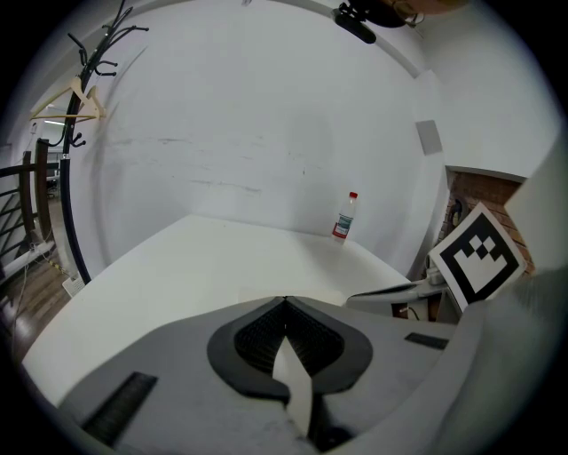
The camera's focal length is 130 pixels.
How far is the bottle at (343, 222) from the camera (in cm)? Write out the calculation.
Actual span ≈ 20.6 cm
Edge pixels: (337, 239), (355, 192)
Span in pixels = √((355 - 337)² + (239 - 192)²) = 50 px
Distance = focal length · actual span / span in pixels = 130 · 20.6 / 50 = 53.6 cm
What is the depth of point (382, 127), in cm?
52.8
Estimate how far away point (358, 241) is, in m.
0.694
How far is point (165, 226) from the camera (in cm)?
48.2
